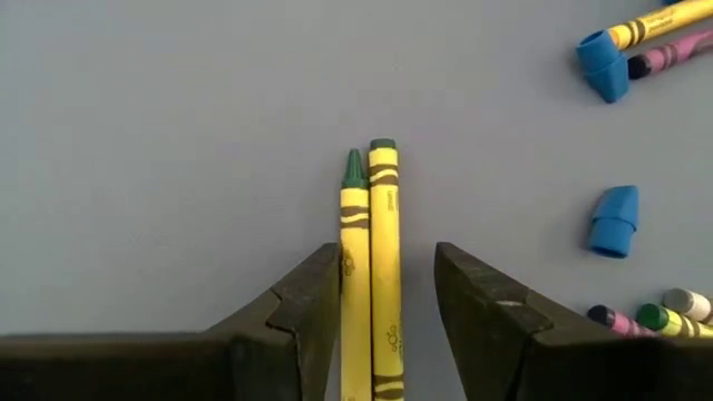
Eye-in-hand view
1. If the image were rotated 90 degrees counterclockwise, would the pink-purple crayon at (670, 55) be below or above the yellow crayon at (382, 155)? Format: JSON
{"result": "above"}
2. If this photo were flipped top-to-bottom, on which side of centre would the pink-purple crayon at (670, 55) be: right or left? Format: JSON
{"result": "right"}
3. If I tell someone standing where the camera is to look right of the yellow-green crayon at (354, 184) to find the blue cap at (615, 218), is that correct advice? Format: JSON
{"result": "yes"}
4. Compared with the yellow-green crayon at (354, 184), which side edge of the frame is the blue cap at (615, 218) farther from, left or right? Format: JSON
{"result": "left"}
